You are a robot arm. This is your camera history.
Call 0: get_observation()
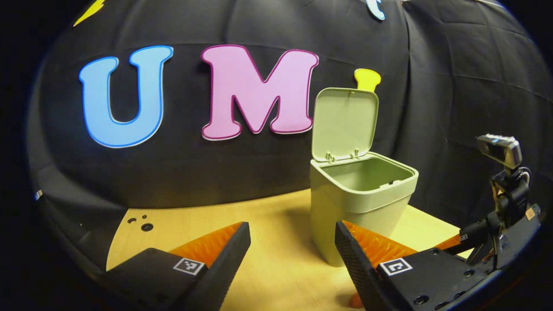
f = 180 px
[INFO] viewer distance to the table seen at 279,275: 35.3 centimetres
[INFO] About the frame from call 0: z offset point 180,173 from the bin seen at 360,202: 25.3 centimetres
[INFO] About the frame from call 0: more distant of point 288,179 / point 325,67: point 288,179
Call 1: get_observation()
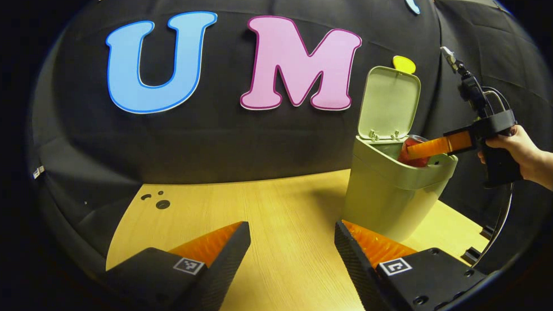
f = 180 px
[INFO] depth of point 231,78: 41.7 centimetres
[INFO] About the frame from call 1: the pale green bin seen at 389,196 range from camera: 27.6 centimetres
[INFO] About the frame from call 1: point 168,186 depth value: 59.3 centimetres
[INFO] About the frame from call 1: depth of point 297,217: 49.5 centimetres
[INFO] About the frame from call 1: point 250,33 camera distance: 36.1 centimetres
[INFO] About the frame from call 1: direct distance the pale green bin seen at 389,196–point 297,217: 28.6 centimetres
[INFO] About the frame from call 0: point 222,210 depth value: 62.4 centimetres
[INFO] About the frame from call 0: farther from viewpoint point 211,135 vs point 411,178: point 211,135
